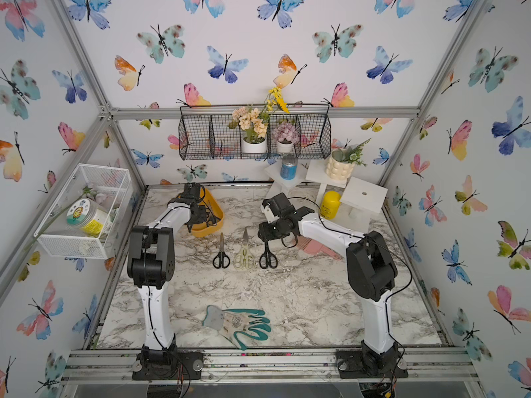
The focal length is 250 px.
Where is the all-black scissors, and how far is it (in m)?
(266, 259), 0.983 m
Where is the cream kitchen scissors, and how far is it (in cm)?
(245, 257), 98.3 cm
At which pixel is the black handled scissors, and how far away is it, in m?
(222, 259), 0.983 m
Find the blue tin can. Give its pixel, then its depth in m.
(289, 165), 0.986 m
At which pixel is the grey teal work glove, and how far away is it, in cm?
(231, 322), 82.1 cm
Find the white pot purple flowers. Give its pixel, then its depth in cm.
(286, 135), 89.8 cm
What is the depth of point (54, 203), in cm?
64.6
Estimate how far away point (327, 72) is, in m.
0.873
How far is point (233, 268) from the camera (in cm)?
96.4
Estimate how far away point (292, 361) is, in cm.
77.0
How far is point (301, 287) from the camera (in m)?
0.916
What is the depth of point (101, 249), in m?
0.644
